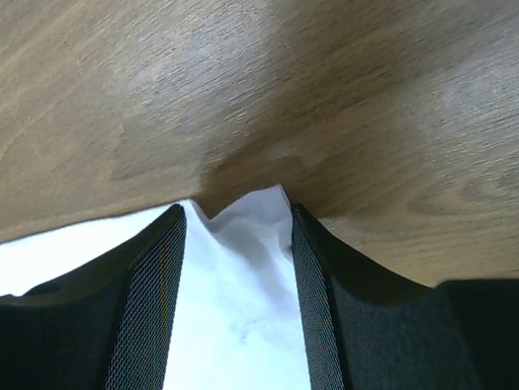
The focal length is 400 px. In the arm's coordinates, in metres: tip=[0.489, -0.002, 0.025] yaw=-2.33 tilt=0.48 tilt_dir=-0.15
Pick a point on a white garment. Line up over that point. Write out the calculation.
White garment: pixel (236, 340)
Going straight down, the gripper lands at: (240, 203)
Offset right in the image ≈ -0.006 m
Offset up in the image ≈ -0.084 m
Image right, in the arm's axes = (cos(yaw), sin(yaw)) = (cos(-2.33), sin(-2.33)) = (-0.688, -0.725)
Image up, in the arm's axes = (-sin(yaw), cos(yaw)) = (0.725, -0.688)
Move = offset right × image right + offset up × image up = -0.006 × (-0.688, -0.725) + (-0.084) × (0.725, -0.688) = (-0.057, 0.062) m
New position = tip + move = (0.489, -0.002) + (-0.057, 0.062) = (0.432, 0.060) m
Length of the move = √((-0.057)² + 0.062²) = 0.084 m
Lined up to begin with (within 0.02 m)? 0.084 ≥ 0.02, so no
